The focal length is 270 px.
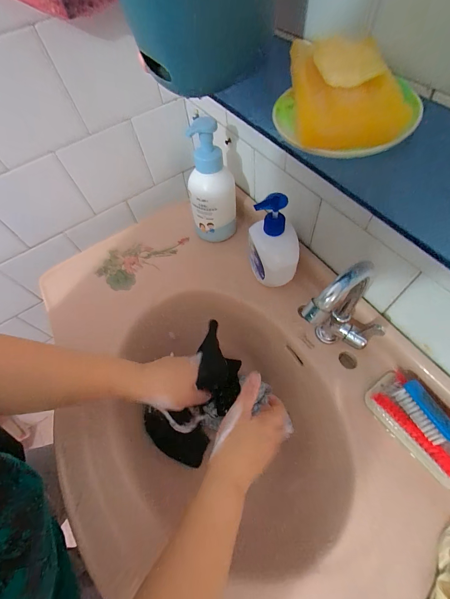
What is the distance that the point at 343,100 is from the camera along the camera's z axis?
182mm

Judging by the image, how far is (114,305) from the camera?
0.50 meters

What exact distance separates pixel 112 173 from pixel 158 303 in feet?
0.99

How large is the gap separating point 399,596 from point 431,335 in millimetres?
283

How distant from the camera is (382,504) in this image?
12.68 inches

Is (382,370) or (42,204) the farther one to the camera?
(42,204)

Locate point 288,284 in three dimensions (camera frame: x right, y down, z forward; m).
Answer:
(0.108, -0.025, 0.468)

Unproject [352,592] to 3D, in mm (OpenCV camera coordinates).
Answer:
(133, 305, 285)

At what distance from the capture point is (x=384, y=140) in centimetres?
18.0

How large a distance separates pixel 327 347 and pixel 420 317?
12.7cm

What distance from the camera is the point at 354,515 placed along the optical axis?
322 millimetres

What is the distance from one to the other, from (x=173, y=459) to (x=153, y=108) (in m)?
0.62

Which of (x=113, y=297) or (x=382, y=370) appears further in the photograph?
(x=113, y=297)

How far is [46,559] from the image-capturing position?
10.96 inches

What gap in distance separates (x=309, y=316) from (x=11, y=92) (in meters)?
0.53

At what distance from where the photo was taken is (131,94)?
0.47 metres

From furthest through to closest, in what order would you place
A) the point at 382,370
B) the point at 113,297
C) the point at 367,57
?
the point at 113,297, the point at 382,370, the point at 367,57

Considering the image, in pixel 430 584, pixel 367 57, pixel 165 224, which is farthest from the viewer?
pixel 165 224

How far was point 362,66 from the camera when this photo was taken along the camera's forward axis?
0.614 feet

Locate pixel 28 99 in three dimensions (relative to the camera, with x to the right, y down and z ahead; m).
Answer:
(-0.299, -0.304, 0.418)

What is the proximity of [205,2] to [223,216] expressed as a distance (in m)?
0.26

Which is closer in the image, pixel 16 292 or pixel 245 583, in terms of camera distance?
pixel 245 583

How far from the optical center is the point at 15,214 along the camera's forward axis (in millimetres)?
524
